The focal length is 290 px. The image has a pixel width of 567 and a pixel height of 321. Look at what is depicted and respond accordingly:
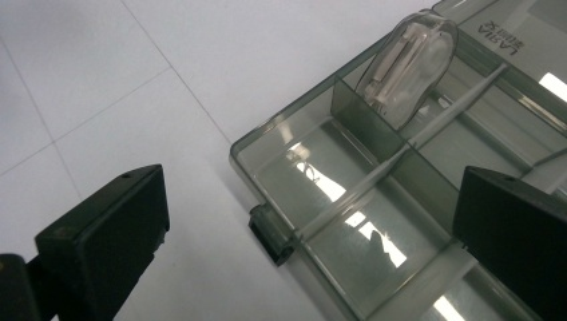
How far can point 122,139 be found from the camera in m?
0.187

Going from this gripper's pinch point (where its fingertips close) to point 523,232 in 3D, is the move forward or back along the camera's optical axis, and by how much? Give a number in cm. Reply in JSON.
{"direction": "back", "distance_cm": 4.4}

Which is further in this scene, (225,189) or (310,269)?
(225,189)

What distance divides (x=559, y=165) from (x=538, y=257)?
97mm

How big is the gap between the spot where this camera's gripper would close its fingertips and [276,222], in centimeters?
2.6

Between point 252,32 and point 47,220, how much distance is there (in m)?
0.178

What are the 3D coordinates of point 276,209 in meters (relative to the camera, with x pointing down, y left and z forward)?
(0.020, 0.003, 0.120)

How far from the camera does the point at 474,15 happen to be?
0.592ft

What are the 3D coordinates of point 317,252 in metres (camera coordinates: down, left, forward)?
(0.048, -0.018, 0.151)

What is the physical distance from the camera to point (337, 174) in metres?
0.166

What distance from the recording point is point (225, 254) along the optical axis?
0.512 feet

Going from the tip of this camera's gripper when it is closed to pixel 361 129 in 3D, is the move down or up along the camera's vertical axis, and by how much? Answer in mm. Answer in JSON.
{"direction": "up", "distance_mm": 23}

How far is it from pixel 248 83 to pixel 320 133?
61mm

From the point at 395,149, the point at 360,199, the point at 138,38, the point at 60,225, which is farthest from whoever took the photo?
the point at 138,38

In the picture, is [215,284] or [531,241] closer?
[531,241]

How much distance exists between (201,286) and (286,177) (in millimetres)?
74

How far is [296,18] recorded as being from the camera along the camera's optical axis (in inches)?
8.32

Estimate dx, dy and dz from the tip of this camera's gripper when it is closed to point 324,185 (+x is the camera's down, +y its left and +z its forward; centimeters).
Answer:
(0.8, -1.5, 5.2)

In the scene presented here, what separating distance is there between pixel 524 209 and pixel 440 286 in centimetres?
9.1

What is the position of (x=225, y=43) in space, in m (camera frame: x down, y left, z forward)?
(-0.084, 0.041, 0.208)

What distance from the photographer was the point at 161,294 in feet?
0.498

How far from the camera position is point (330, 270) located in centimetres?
14.7

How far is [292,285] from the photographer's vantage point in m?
0.148

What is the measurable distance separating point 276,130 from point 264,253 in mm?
66

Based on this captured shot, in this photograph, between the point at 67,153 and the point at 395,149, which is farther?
the point at 67,153

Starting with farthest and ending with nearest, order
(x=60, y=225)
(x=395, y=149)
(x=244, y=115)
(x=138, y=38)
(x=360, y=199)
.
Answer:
(x=138, y=38) > (x=244, y=115) > (x=360, y=199) > (x=395, y=149) > (x=60, y=225)

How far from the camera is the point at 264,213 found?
0.127m
